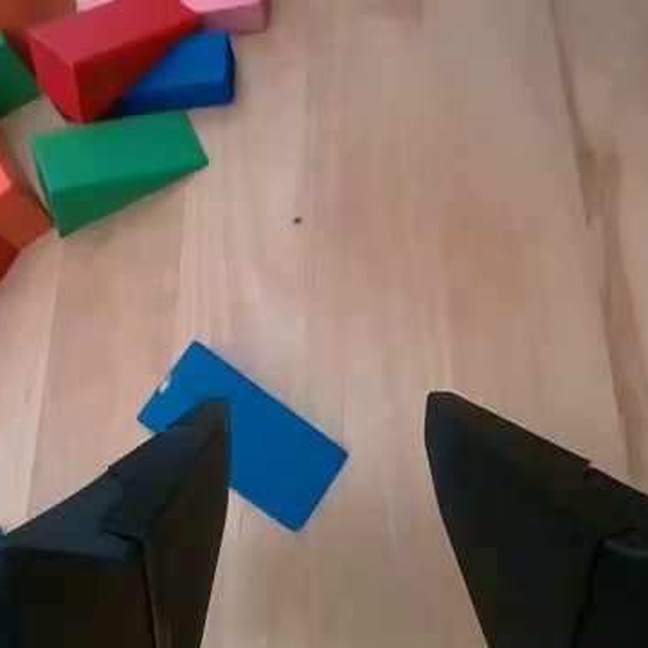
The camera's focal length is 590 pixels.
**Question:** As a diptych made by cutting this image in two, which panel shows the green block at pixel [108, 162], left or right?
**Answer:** left

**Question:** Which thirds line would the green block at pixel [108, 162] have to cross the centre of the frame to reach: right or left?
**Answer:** right

